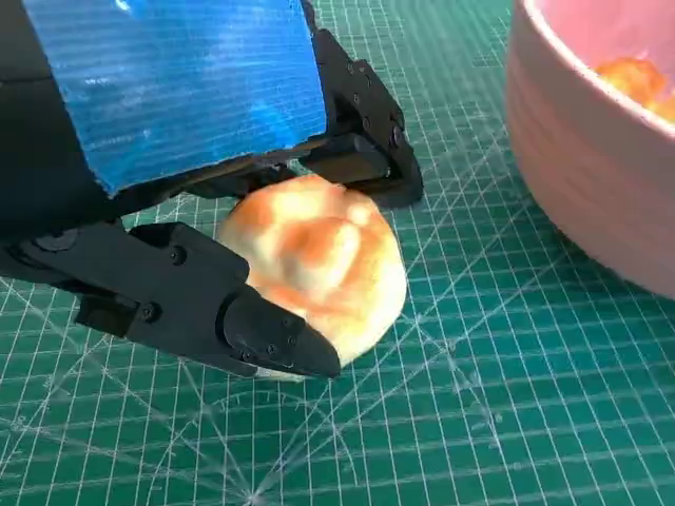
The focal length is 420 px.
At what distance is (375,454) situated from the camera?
0.147 metres

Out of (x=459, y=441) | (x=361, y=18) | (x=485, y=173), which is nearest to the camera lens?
(x=459, y=441)

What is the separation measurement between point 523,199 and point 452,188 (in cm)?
3.7

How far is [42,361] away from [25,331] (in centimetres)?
1.7

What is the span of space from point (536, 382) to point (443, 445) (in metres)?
0.047

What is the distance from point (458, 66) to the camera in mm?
280

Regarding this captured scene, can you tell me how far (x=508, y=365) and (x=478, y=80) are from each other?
0.193 meters

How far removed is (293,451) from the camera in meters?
0.148

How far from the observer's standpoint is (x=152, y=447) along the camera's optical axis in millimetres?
149

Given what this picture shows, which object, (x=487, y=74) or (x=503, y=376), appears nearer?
(x=503, y=376)

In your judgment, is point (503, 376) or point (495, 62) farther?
point (495, 62)

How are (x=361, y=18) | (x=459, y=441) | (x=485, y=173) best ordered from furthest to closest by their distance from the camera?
1. (x=361, y=18)
2. (x=485, y=173)
3. (x=459, y=441)

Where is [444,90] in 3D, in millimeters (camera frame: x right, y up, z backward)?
(70, 107, -265)

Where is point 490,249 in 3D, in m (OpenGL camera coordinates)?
(0.074, 0.003, -0.197)

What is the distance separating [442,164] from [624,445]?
14.9 cm

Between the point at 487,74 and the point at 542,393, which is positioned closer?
the point at 542,393

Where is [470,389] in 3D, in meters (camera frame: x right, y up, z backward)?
(0.053, -0.052, -0.161)

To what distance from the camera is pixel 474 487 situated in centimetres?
14.1

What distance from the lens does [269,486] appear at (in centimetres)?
14.2

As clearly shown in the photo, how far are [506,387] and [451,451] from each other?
0.034 metres

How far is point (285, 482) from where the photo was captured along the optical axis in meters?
0.143

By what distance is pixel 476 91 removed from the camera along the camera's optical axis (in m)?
0.265

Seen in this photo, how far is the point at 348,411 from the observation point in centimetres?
15.6
